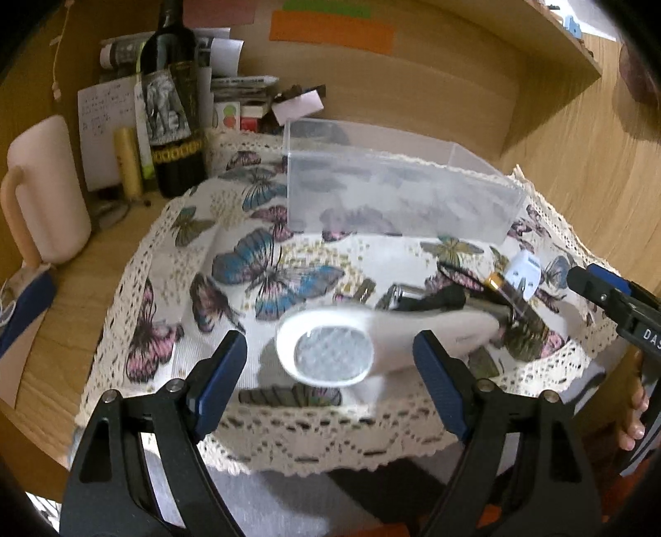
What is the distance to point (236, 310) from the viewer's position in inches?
6.04

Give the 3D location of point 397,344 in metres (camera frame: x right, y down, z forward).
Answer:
(0.032, 0.037, 0.115)

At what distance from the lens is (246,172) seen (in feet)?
0.936

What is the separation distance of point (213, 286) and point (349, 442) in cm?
12.8

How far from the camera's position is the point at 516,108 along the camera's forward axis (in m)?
0.372

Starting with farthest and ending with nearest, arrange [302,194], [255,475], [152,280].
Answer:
1. [302,194]
2. [152,280]
3. [255,475]

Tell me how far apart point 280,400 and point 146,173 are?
33.1 cm

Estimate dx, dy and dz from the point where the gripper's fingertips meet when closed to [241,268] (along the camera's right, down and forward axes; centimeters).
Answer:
(-6.6, -3.4, 5.0)

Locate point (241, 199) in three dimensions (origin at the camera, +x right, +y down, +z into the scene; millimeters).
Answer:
(-94, -71, 251)

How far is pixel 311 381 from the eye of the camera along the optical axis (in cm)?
11.0

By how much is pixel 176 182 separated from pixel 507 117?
646 mm

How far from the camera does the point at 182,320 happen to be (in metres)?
0.130

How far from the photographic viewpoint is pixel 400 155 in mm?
351

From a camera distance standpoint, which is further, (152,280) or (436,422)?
(152,280)

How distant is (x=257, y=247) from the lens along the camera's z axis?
0.199 meters

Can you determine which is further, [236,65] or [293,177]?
[236,65]

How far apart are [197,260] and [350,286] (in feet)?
0.381

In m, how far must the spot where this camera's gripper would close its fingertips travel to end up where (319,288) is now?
0.052

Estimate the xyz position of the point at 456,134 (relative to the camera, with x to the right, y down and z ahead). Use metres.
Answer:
(0.262, -0.278, 0.432)

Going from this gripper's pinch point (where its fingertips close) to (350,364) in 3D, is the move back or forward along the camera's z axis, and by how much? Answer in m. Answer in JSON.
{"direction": "back", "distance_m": 0.020}

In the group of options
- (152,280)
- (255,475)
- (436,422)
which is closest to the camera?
(255,475)

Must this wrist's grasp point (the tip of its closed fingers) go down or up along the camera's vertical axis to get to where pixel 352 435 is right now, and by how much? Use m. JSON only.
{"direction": "down", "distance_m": 0.048}

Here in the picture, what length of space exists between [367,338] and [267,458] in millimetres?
75

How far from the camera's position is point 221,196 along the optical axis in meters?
0.253

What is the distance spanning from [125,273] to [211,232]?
0.086 m

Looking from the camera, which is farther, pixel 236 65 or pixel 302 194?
pixel 236 65

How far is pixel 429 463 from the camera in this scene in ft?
0.307
